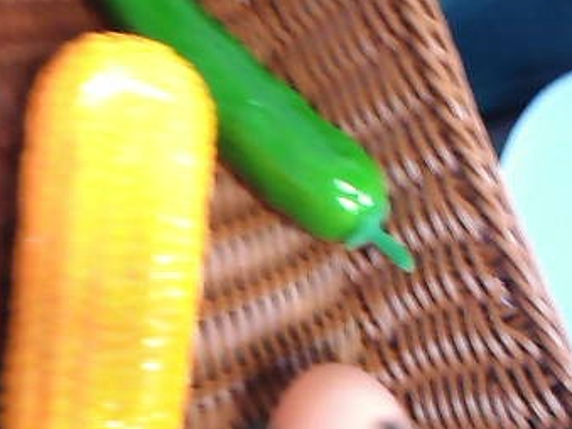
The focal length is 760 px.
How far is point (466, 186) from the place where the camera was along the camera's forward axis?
0.785 ft

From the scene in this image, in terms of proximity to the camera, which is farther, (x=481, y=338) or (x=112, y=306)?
(x=481, y=338)

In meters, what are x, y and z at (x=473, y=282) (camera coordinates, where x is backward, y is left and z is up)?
(-0.240, -0.060, -0.022)

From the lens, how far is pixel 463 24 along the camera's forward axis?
0.331 metres

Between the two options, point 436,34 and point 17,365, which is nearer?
point 17,365

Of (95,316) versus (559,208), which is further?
(559,208)

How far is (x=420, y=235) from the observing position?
0.248 meters

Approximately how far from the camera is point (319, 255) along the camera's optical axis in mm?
264

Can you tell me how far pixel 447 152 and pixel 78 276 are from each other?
120 mm

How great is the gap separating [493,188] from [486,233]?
1.4 cm

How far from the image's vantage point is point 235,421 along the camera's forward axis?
23.6 cm

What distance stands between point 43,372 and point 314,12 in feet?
0.495

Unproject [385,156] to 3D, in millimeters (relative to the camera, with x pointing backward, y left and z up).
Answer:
(-253, -33, 19)

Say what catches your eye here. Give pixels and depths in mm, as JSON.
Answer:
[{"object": "green pepper", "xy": [243, 103], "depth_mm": 237}, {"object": "corn cob", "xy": [103, 296], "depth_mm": 183}]

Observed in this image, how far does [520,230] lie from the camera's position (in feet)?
0.775

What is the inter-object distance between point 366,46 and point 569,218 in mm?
139

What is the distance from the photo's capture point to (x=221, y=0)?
0.280 m

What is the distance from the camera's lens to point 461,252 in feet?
0.792
